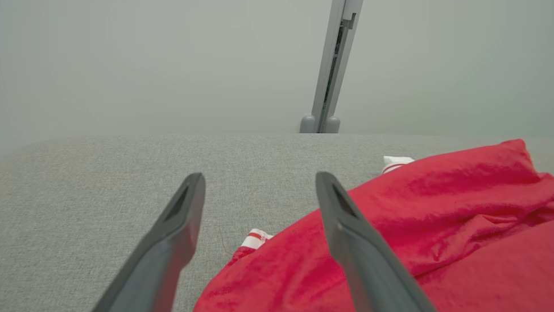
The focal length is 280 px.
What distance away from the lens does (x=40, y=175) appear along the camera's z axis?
311mm

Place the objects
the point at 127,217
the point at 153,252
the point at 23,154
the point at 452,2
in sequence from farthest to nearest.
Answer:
the point at 452,2
the point at 23,154
the point at 127,217
the point at 153,252

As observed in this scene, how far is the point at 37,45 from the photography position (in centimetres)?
58.3

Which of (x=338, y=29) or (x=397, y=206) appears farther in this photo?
(x=338, y=29)

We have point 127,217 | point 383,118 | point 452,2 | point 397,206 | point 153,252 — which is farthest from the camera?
point 383,118

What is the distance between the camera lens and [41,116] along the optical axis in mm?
669

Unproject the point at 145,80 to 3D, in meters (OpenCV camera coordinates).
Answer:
(-0.317, -0.183, 0.664)

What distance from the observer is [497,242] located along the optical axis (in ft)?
0.728

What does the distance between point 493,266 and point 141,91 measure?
2.380 ft

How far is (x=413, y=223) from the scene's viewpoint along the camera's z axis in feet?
0.746

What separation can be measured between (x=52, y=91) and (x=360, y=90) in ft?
2.542

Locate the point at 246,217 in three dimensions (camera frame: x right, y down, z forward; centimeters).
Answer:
(-3.0, 6.0, 27.3)

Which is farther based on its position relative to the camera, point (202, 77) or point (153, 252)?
point (202, 77)

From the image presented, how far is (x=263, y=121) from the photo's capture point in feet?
2.536

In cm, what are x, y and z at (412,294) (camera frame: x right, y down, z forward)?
(3.0, 3.0, 6.0)

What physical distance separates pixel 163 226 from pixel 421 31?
0.798m

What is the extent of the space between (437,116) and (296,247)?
0.807 metres

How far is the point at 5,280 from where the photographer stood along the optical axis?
200 mm

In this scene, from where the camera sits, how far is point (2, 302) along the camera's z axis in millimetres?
185

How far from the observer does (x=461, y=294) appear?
0.647ft

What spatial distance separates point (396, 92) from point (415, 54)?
105 millimetres

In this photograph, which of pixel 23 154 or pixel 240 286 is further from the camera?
pixel 23 154

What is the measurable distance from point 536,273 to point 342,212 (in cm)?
21.0
